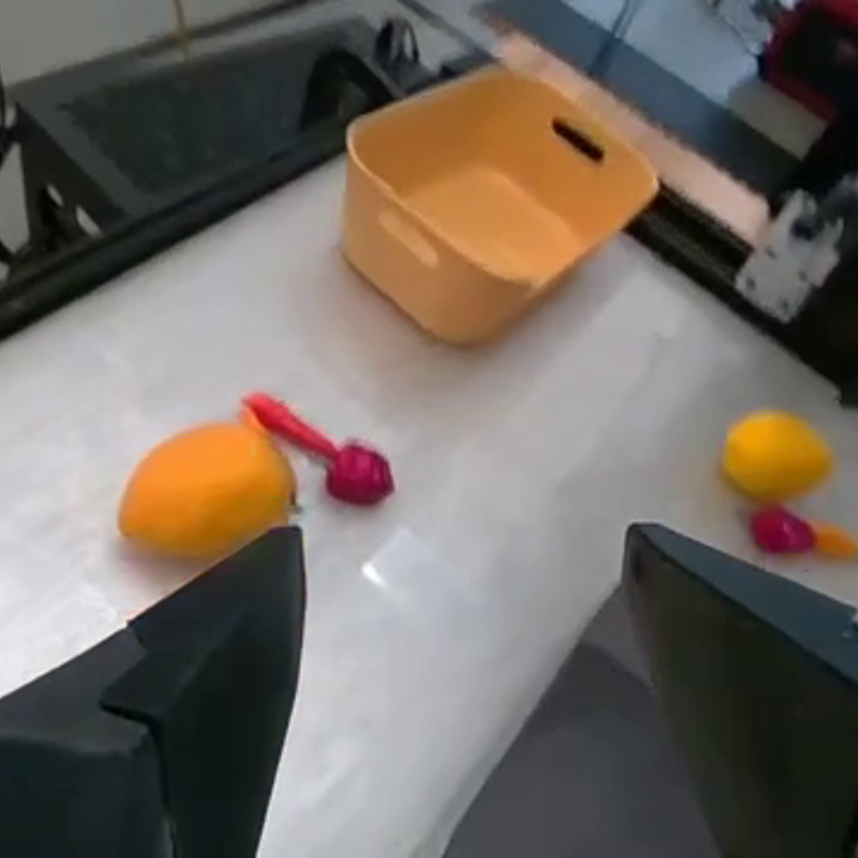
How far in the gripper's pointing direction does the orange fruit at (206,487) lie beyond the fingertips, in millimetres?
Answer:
Roughly 207 millimetres
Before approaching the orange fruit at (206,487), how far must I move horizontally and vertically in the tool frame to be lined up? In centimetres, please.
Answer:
Left 8.9 centimetres; down 7.7 centimetres
